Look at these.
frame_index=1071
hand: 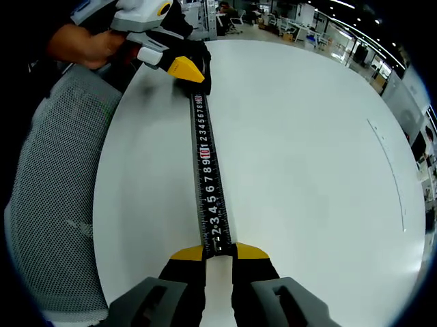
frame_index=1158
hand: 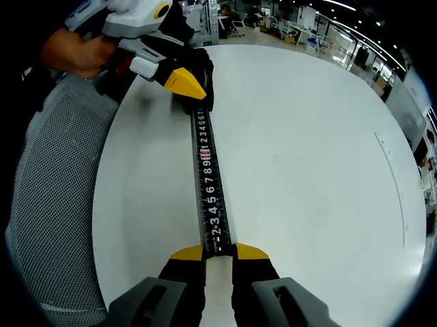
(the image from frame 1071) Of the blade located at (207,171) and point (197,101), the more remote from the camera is point (197,101).
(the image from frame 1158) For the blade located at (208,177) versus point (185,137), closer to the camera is the blade located at (208,177).
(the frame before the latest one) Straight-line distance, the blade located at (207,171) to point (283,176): 3.3 in.
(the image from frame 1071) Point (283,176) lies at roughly 5.9 in from the camera.
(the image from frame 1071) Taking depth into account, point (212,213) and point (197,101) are 6.1 in apart.
